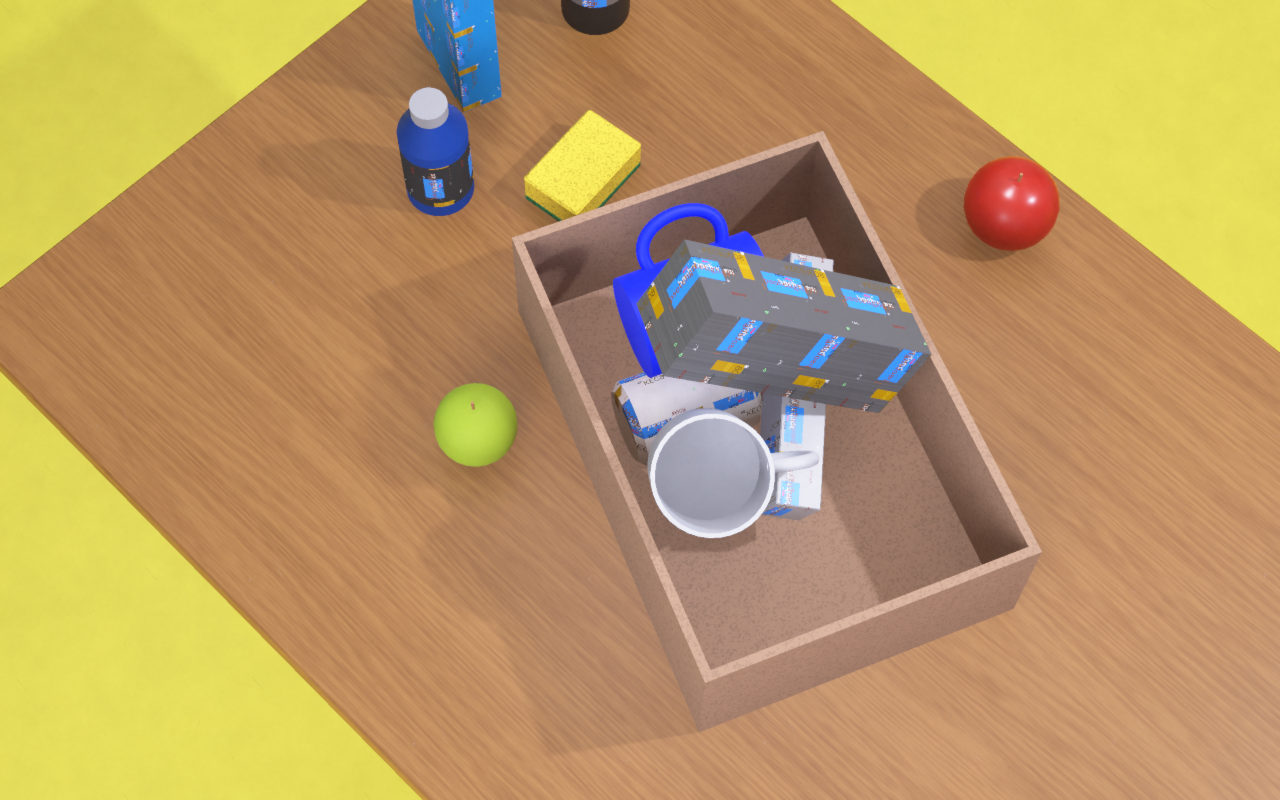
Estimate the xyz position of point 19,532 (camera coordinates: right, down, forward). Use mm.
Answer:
(-703, 150, 2371)

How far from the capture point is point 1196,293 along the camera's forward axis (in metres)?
1.716

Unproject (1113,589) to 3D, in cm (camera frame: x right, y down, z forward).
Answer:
(36.3, 14.5, 160.5)

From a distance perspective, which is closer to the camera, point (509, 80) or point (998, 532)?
point (998, 532)

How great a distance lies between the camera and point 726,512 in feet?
5.122

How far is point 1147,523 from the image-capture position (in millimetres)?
1629

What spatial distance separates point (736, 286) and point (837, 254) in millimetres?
262

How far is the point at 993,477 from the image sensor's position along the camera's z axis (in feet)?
4.965

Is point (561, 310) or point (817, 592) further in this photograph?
point (561, 310)

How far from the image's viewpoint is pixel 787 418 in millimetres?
1552

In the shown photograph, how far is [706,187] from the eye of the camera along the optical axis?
1.630m

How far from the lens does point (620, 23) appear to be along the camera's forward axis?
5.975 feet

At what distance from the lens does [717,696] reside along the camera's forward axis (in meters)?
1.487

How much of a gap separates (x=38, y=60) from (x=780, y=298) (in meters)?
1.500

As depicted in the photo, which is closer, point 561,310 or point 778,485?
point 778,485

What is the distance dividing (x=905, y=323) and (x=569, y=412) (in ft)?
0.894

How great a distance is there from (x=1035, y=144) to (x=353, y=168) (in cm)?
112.6
